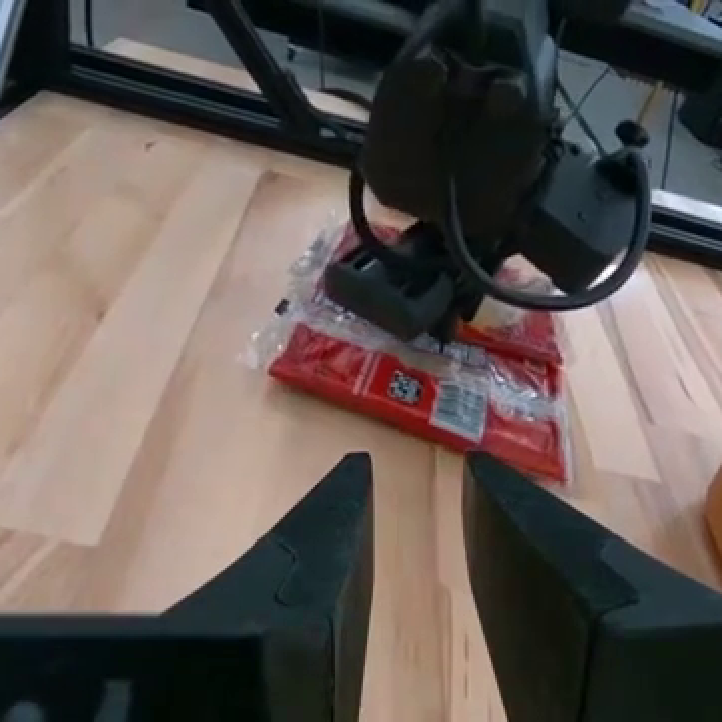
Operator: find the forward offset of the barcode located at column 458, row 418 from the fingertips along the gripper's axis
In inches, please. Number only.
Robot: 8.4
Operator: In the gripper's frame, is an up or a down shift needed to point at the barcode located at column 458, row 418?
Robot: down
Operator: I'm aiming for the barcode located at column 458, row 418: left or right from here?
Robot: right
